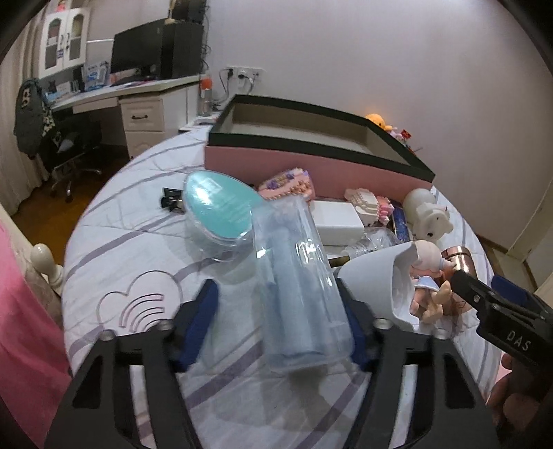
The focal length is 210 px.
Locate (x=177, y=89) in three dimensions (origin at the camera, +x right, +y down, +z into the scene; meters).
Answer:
(-0.506, -0.743, 0.888)

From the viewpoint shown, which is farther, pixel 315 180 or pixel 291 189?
pixel 315 180

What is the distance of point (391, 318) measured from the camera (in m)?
0.095

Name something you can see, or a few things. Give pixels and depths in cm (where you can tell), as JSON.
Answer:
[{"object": "teal-lidded clear case", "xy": [218, 211]}, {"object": "white carton", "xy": [337, 221], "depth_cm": 17.3}]

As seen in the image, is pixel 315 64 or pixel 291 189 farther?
pixel 315 64

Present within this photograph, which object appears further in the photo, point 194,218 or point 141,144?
point 141,144

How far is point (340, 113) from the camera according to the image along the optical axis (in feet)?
1.220

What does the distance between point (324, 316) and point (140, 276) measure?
12.0 cm

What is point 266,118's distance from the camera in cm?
37.5

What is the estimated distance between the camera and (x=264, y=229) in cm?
11.7

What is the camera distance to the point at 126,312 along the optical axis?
103mm

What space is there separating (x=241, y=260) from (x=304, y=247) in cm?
6.1

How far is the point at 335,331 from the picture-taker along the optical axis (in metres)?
0.075

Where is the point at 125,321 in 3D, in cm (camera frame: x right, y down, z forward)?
(-9.0, 5.8, 9.9)

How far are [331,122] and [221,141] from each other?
11.51 inches

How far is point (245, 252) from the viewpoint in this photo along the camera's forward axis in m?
0.156

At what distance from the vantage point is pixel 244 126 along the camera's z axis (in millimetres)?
354

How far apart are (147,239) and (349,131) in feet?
1.358
